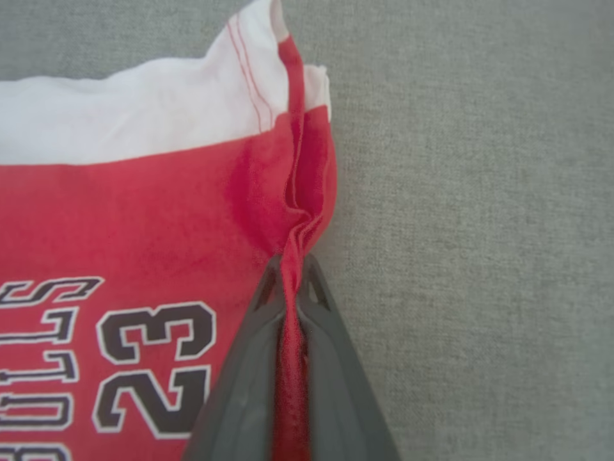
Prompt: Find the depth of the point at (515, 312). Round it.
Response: Around 11cm.

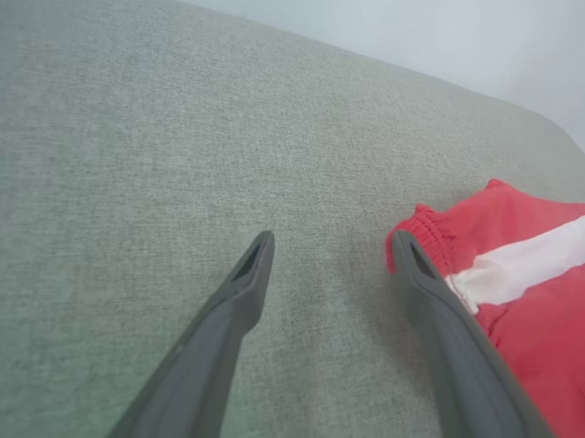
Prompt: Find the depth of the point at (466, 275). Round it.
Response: Around 16cm.

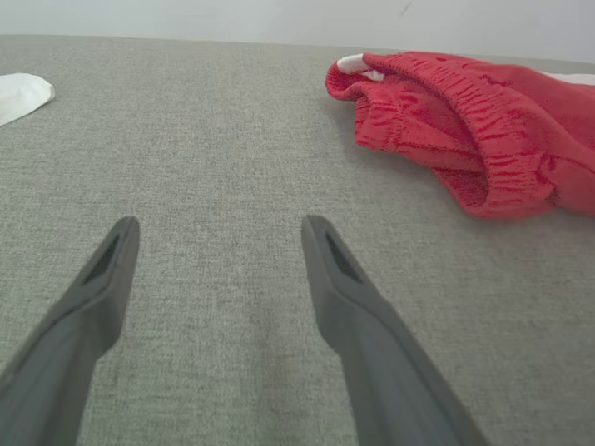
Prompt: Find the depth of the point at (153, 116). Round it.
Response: Around 24cm.

